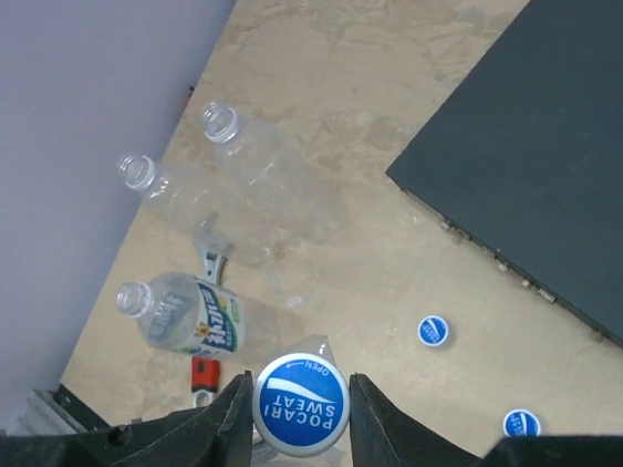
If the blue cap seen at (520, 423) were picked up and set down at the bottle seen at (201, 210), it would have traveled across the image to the left.
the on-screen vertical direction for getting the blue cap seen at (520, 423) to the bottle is up
